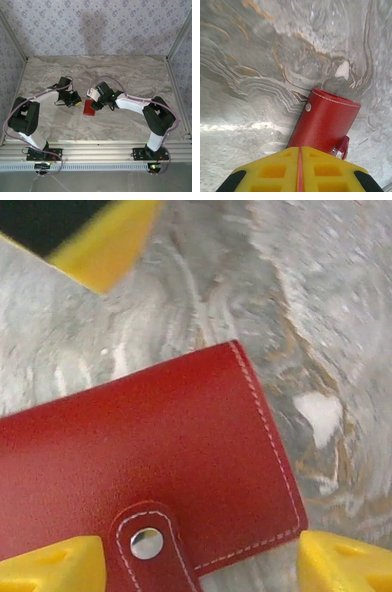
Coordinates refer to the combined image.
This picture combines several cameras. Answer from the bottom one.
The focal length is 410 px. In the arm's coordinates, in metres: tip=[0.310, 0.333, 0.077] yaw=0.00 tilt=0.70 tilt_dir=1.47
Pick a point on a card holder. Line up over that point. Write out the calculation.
Card holder: at (132, 460)
Where the gripper would land: (189, 539)
Gap right in the picture ≈ -0.019 m
Gap up in the picture ≈ 0.026 m
Picture right, in the arm's axes = (cos(yaw), sin(yaw)) = (cos(0.00), sin(0.00)) = (1.000, 0.000)
Picture up, in the arm's axes = (-sin(yaw), cos(yaw)) = (0.000, 1.000)
Move = gap right × picture right + gap up × picture up = -0.019 × (1.000, 0.000) + 0.026 × (0.000, 1.000) = (-0.019, 0.026) m
New position = tip + move = (0.310, 0.333) + (-0.019, 0.026) = (0.291, 0.359) m
Distance to move = √((-0.019)² + 0.026²) = 0.032 m
Lined up to begin with (within 0.02 m)? 0.032 ≥ 0.02, so no
